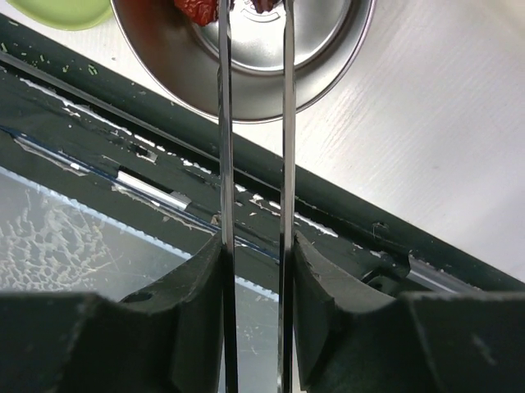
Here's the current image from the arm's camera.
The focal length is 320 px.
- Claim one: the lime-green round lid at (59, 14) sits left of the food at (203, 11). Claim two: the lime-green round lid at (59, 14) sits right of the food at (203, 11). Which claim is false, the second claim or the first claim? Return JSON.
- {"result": "the second claim"}
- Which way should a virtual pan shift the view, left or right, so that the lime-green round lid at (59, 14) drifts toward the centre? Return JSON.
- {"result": "left"}
